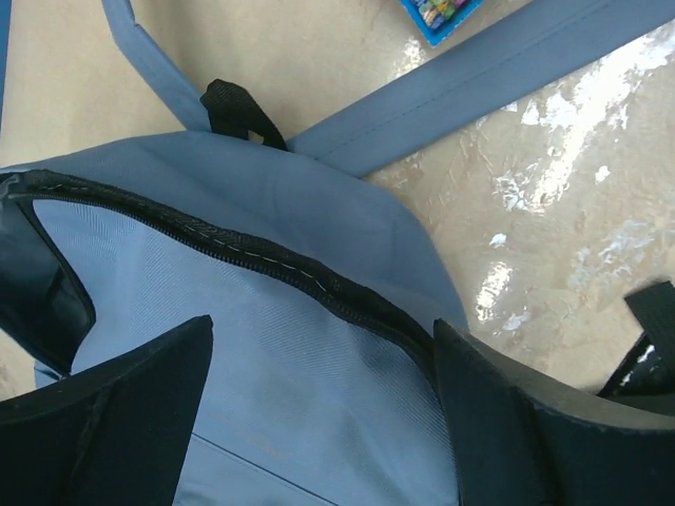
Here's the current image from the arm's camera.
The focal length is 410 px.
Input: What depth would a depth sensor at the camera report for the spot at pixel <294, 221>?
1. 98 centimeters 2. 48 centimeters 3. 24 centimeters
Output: 3
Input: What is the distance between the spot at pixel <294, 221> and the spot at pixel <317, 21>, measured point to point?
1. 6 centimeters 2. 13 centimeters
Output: 2
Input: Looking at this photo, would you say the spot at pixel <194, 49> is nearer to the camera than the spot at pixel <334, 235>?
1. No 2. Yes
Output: 1
